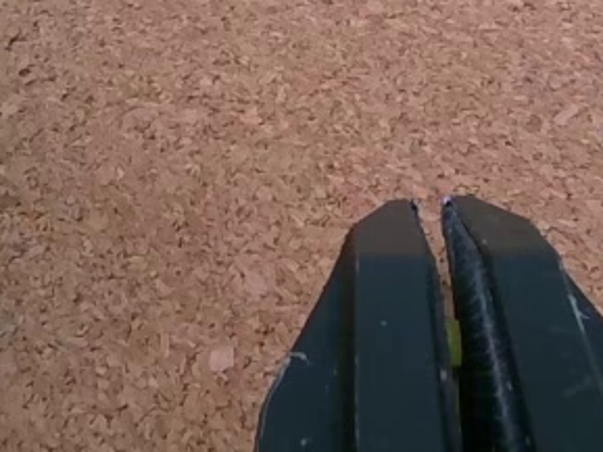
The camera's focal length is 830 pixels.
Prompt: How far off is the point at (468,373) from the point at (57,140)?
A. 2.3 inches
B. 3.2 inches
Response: B. 3.2 inches

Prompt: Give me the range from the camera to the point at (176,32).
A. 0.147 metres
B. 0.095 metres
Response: A. 0.147 metres

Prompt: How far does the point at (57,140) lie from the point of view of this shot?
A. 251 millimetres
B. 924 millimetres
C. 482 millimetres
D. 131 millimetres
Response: D. 131 millimetres

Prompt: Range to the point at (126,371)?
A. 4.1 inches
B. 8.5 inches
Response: A. 4.1 inches

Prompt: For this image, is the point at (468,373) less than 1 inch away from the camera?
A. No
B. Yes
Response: A. No

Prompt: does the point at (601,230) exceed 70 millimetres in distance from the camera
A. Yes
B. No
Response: A. Yes

